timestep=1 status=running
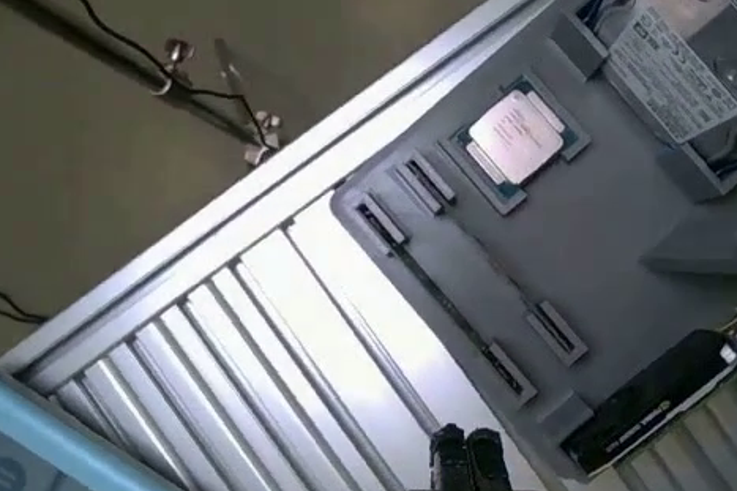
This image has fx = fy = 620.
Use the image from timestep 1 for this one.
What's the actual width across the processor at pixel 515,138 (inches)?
1.9
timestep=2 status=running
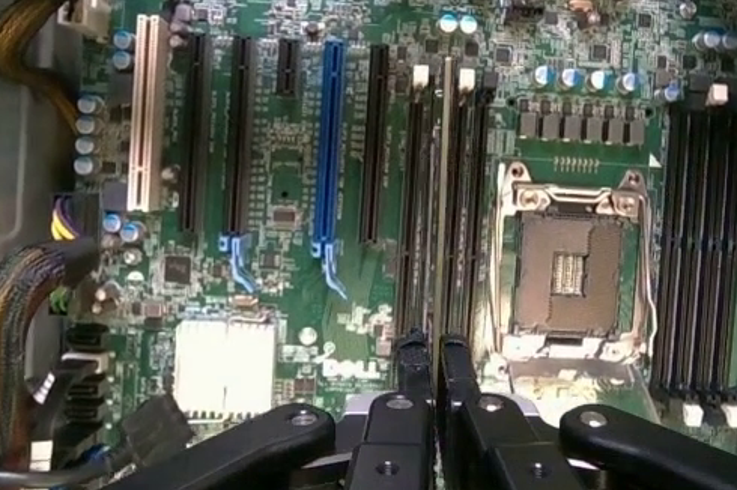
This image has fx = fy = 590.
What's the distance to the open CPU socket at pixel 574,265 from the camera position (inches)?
11.0
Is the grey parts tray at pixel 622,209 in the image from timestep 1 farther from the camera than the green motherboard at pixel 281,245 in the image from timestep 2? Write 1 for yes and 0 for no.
1
